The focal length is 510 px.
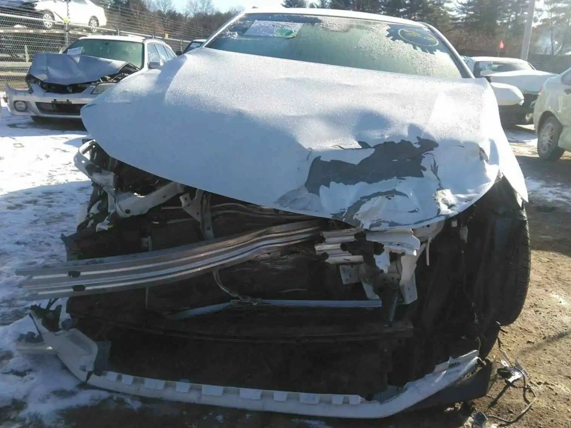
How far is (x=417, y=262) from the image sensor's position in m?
2.39

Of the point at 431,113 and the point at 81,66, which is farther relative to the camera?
the point at 81,66

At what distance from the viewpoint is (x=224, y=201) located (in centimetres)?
229

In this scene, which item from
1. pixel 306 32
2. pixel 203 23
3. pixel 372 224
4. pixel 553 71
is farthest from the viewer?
pixel 203 23

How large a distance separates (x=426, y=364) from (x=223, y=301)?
96 centimetres

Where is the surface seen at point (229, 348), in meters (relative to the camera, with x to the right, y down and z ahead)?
(-0.26, 0.64, 2.38)

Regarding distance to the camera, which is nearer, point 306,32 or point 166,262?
point 166,262

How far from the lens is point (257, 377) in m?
2.24

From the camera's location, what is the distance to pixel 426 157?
2.00 m

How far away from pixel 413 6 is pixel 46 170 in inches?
1808

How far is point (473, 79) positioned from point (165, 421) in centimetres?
255

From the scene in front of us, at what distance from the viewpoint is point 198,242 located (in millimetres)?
2221

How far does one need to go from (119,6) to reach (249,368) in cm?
3122

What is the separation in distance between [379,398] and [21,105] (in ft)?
23.4

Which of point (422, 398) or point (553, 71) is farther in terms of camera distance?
point (553, 71)

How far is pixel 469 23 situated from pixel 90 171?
5154 centimetres

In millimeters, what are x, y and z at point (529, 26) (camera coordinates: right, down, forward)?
(8878, -6797, 18544)

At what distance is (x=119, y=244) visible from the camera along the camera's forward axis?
2306mm

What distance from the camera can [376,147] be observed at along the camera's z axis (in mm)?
2043

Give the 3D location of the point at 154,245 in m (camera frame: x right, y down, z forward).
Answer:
(-0.60, 0.14, 2.33)

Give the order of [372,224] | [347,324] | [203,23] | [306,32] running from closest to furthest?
[372,224] → [347,324] → [306,32] → [203,23]

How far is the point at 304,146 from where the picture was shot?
2016mm

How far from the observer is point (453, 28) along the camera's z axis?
4750 centimetres
